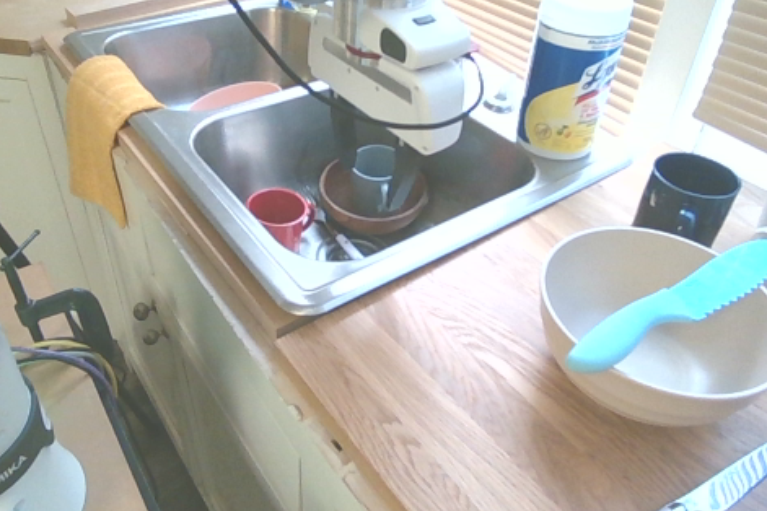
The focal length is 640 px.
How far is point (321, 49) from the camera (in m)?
0.649
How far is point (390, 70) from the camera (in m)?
0.565
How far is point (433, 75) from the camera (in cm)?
52.1
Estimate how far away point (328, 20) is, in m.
0.620
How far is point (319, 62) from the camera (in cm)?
66.0
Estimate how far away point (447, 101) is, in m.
0.531
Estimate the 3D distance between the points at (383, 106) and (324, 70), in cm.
9.9
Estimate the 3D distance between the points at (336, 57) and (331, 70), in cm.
1.9
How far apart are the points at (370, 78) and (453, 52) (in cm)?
9.6
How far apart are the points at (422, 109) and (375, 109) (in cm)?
7.7
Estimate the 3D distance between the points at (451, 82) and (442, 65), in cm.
1.6
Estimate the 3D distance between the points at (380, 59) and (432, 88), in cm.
6.8
